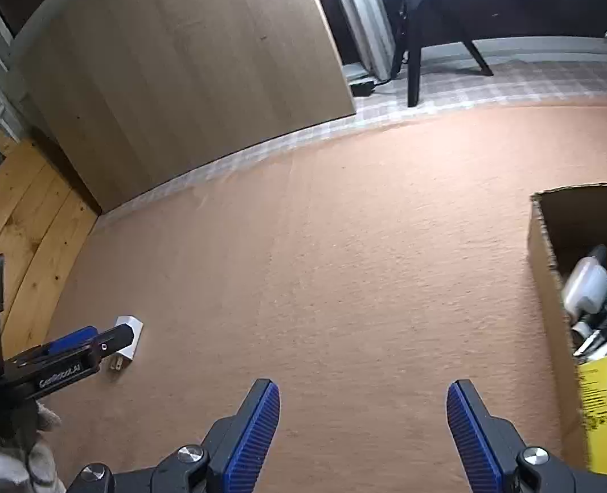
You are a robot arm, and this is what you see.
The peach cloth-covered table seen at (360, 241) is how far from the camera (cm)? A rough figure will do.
Its depth is about 32 centimeters.
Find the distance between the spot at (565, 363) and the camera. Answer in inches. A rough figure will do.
Roughly 6 inches.
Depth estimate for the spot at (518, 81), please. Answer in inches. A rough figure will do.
It's roughly 16 inches from the lens.
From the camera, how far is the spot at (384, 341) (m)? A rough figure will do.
0.25 meters from the camera.
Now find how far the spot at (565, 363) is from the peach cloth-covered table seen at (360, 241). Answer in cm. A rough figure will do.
Close to 21 centimeters.
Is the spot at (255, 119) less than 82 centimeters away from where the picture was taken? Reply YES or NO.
YES
